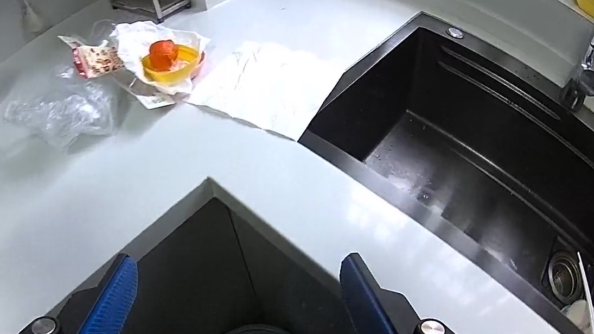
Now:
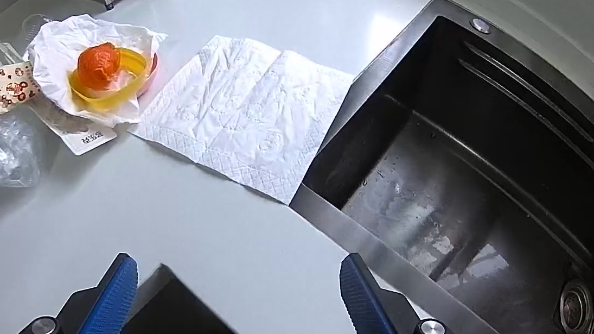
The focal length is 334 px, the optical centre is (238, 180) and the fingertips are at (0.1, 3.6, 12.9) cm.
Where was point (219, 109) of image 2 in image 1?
[249, 87]
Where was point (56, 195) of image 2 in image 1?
[126, 141]
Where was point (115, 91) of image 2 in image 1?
[175, 71]
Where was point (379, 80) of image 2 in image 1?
[366, 69]
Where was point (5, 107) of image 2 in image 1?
[94, 73]
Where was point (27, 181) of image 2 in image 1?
[104, 129]
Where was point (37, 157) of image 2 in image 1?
[112, 114]
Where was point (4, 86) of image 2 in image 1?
[94, 59]
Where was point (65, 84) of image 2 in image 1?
[139, 64]
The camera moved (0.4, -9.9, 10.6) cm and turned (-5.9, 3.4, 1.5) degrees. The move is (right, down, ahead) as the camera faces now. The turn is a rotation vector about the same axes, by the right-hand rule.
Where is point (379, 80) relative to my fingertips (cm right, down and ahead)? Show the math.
In image 1: (366, 69)
Lens distortion: too large to triangulate
Depth ≈ 30.6 cm
Right of the camera ≈ 14.3 cm
Down from the camera ≈ -10.1 cm
Offset = (right, down, depth) - fingertips = (14.3, -10.1, 30.6) - (0.1, 3.6, 12.9) = (14.2, -13.7, 17.7) cm
Between the fingers? no
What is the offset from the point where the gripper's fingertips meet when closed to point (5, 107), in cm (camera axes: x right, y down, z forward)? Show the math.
In image 1: (94, 73)
Lens distortion: large, but it has little effect on this depth
With the camera's turn undone = (94, 73) rotated by (5.9, -3.4, -1.5) degrees = (60, 34)
Disparity in y = 34 - 107 = -73 px
Pixels from centre = 34 - 180 = -146 px
Depth = (focal length * move down - pixels from centre * move ahead) / disparity = (334 * (-9.9) - (-146) * 10.6) / (-73) = (-3306.6 - (-1547.6)) / (-73) = -1759 / (-73) = 24.1 cm
Right of the camera ≈ -20.8 cm
Down from the camera ≈ -6.6 cm
Offset = (right, down, depth) - fingertips = (-20.8, -6.6, 24.1) - (0.1, 3.6, 12.9) = (-20.9, -10.2, 11.2) cm
Between the fingers? no
